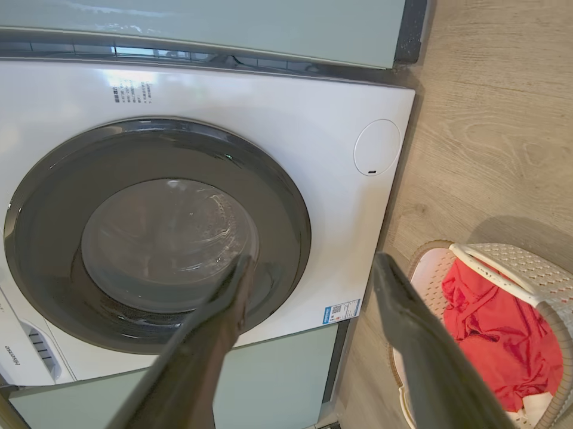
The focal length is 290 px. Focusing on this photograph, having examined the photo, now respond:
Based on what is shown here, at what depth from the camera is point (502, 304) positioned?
37.3cm

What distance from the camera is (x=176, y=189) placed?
0.510 metres

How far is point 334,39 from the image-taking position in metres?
0.478

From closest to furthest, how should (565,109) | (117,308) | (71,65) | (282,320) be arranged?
1. (565,109)
2. (71,65)
3. (117,308)
4. (282,320)

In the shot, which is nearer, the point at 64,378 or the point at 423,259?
the point at 423,259

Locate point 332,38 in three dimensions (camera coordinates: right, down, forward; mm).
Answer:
(76, -294, 477)

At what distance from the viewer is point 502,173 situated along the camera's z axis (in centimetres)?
42.7

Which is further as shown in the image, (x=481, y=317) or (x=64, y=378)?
(x=64, y=378)

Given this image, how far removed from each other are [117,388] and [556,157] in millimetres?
931

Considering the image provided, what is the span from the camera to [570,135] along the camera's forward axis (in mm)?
335

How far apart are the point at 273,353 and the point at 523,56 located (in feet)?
2.703

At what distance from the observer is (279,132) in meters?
0.506

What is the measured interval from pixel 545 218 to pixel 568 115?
138mm

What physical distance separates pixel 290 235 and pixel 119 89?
0.358 meters

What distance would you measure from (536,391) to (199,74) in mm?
626

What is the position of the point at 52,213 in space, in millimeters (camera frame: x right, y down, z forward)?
(-347, -1, 450)

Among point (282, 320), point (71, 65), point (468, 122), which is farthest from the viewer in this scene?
point (282, 320)

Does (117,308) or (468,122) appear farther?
(117,308)

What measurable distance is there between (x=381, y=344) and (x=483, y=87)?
0.662m

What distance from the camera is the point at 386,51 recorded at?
0.512m

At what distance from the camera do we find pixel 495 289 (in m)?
0.378

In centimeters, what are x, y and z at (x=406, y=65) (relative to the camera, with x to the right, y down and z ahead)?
(24.0, -30.1, 56.5)

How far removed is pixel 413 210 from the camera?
2.039 feet
